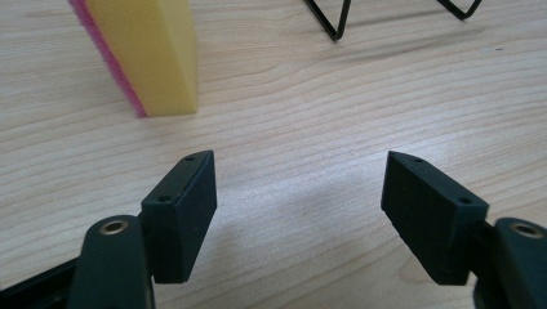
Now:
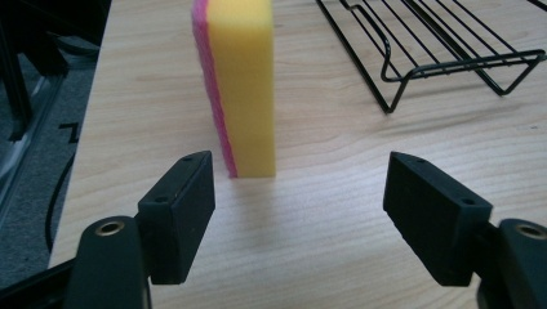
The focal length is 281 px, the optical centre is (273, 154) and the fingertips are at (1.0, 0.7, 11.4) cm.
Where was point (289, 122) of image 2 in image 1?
[218, 55]
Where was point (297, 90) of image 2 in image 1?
[230, 22]
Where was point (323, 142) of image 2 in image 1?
[258, 73]
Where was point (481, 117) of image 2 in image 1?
[442, 42]
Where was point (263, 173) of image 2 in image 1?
[181, 111]
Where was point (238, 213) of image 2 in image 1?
[147, 156]
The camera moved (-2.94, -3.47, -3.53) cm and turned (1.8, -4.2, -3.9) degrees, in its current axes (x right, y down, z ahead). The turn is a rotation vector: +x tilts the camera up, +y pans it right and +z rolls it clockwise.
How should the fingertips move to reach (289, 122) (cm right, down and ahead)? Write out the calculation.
In image 1: (218, 55)
Lens distortion: small
Corrected for the turn = (218, 55) rotated by (-1.8, 4.2, 3.9) degrees = (246, 63)
Disparity in y = 63 - 122 = -59 px
Pixels from centre = 63 - 154 = -91 px
Depth = (focal length × move down - pixels from centre × move ahead) / disparity = (281 × (-3.47) - (-91) × (-3.53)) / (-59) = (-975.07 - 321.23) / (-59) = -1296.3 / (-59) = 22.0 cm
Right of the camera = (x - centre x) × depth / focal length = (289 - 273) × 22.0 / 281 = 1.3 cm
Down from the camera = (y - centre y) × depth / focal length = (122 - 154) × 22.0 / 281 = -2.5 cm
From the fingertips = (right, down, depth) - fingertips = (1.3, -2.5, 22.0) - (1.0, 0.7, 11.4) = (0.3, -3.2, 10.6) cm
Between the fingers? no
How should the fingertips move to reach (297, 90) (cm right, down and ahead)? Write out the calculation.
In image 1: (230, 22)
Lens distortion: small
Corrected for the turn = (230, 22) rotated by (-1.8, 4.2, 3.9) degrees = (260, 32)
Disparity in y = 32 - 90 = -58 px
Pixels from centre = 32 - 154 = -122 px
Depth = (focal length × move down - pixels from centre × move ahead) / disparity = (281 × (-3.47) - (-122) × (-3.53)) / (-58) = (-975.07 - 430.66) / (-58) = -1405.73 / (-58) = 24.2 cm
Right of the camera = (x - centre x) × depth / focal length = (297 - 273) × 24.2 / 281 = 2.1 cm
Down from the camera = (y - centre y) × depth / focal length = (90 - 154) × 24.2 / 281 = -5.5 cm
From the fingertips = (right, down, depth) - fingertips = (2.1, -5.5, 24.2) - (1.0, 0.7, 11.4) = (1.1, -6.2, 12.8) cm
Between the fingers? no
